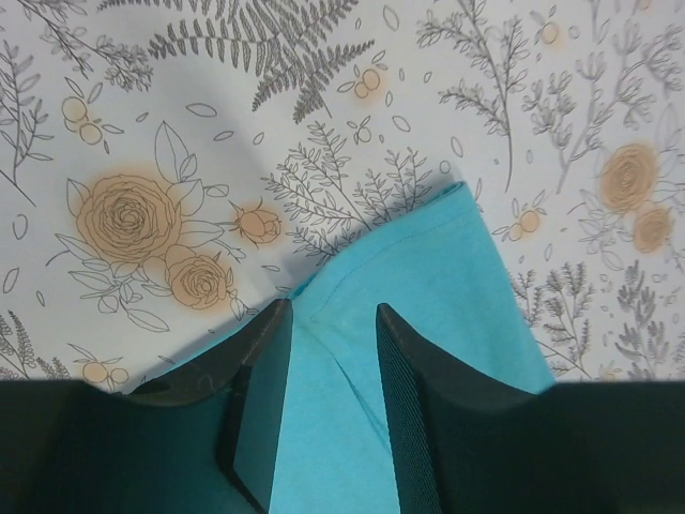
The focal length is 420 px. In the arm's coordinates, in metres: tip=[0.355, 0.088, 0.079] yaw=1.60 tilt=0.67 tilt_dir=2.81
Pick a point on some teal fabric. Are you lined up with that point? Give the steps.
Teal fabric: pixel (431, 262)
Where the gripper would land if lowered straight down: (297, 265)
Gap right in the image ≈ 0.069 m
Gap up in the image ≈ -0.001 m
Image right, in the arm's axes = (cos(yaw), sin(yaw)) = (cos(1.60), sin(1.60)) = (-0.029, 1.000)
Image up, in the arm's axes = (-sin(yaw), cos(yaw)) = (-1.000, -0.029)
Move = gap right · image right + gap up · image up = 0.069 · (-0.029, 1.000) + (-0.001) · (-1.000, -0.029) = (-0.001, 0.069) m
Goal = tip + move = (0.355, 0.088) + (-0.001, 0.069) = (0.354, 0.157) m
Distance to move = √((-0.001)² + 0.069²) = 0.069 m
Lined up (within 0.02 m)? 0.069 ≥ 0.02, so no
